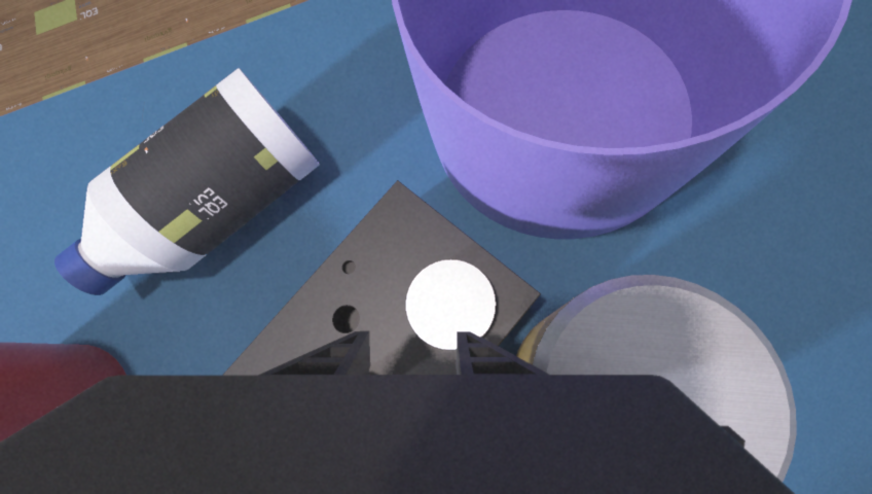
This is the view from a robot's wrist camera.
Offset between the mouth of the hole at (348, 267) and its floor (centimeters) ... 0.5
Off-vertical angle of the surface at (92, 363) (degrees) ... 0
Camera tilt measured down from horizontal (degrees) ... 74
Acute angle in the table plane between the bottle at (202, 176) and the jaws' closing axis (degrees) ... 39
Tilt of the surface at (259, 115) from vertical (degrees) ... 63
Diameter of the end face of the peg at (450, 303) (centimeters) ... 4.0
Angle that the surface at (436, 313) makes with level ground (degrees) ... 0
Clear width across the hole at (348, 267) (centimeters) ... 0.7
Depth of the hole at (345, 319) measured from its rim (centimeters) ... 1.9
